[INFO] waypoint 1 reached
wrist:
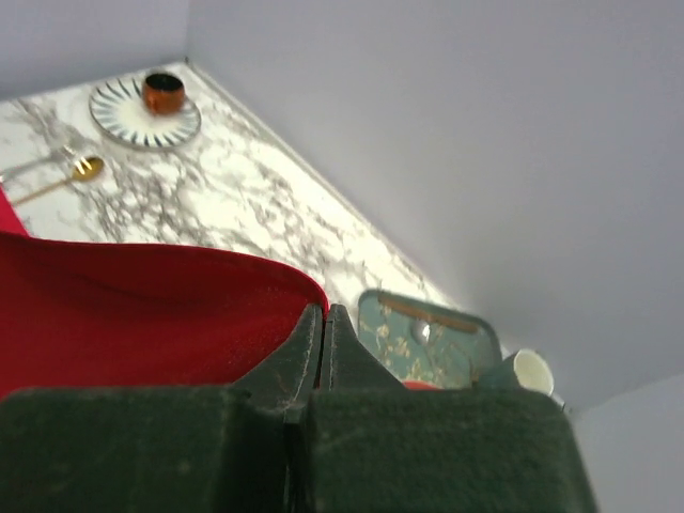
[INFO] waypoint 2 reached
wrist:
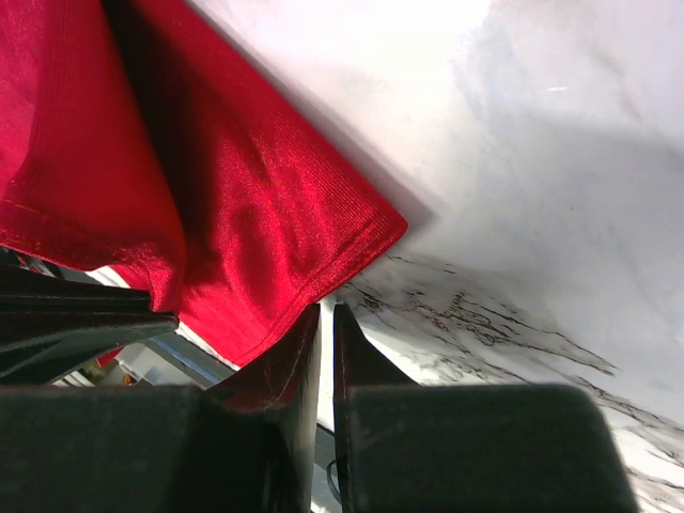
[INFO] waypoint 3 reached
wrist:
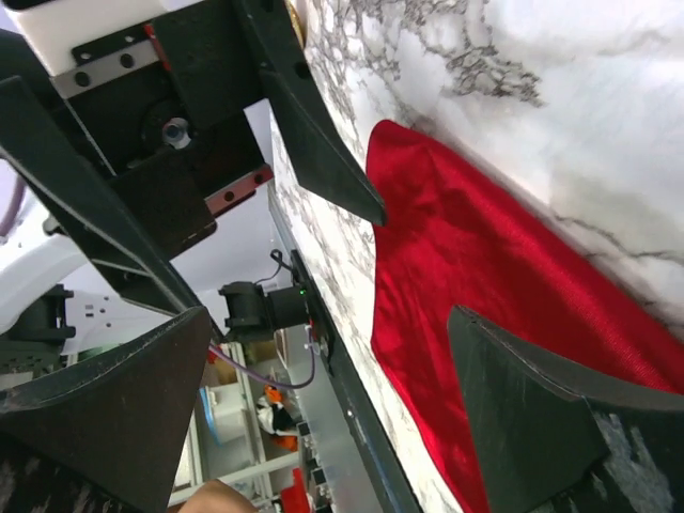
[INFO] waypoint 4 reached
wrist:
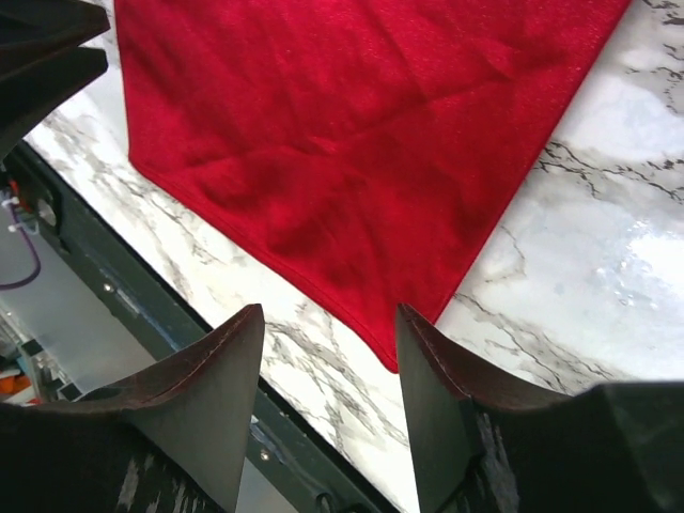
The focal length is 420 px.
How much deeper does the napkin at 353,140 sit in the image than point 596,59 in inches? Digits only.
2.4
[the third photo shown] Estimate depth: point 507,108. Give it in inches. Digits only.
7.3
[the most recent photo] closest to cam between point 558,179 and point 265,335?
point 558,179
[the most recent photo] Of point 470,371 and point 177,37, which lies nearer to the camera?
point 470,371
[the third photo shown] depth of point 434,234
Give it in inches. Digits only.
10.4
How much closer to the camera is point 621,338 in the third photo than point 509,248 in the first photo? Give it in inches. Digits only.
23.8
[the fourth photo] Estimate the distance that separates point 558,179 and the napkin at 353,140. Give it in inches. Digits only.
3.4
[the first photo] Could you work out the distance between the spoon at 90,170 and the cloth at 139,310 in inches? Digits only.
24.7
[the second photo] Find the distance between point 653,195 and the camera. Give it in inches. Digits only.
2.5
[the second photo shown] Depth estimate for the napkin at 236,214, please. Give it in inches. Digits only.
5.3
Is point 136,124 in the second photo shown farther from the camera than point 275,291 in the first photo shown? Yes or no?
No
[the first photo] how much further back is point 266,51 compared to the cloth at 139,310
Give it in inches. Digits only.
26.4
